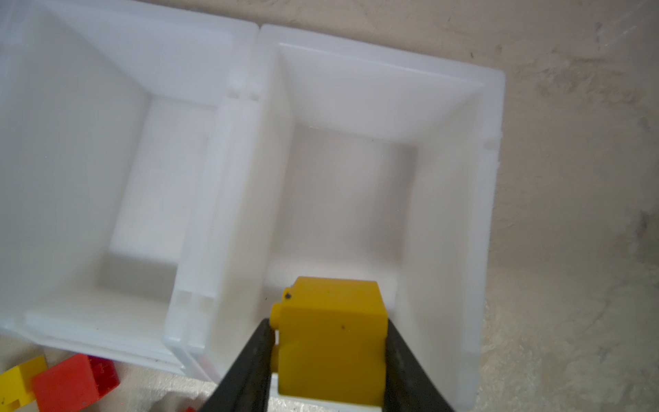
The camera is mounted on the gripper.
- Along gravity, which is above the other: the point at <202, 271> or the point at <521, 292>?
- The point at <202, 271> is higher.
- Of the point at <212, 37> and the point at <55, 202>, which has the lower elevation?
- It's the point at <55, 202>.
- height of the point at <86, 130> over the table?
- It's 0.043 meters up.
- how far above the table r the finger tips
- I'd estimate 0.081 meters.
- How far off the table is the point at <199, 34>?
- It's 0.078 meters up.
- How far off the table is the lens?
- The camera is at 0.181 meters.
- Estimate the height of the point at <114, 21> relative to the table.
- Its height is 0.077 meters.
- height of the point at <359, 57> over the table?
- It's 0.081 meters up.
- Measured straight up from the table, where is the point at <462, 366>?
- It's 0.078 meters up.
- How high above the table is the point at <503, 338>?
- It's 0.000 meters up.
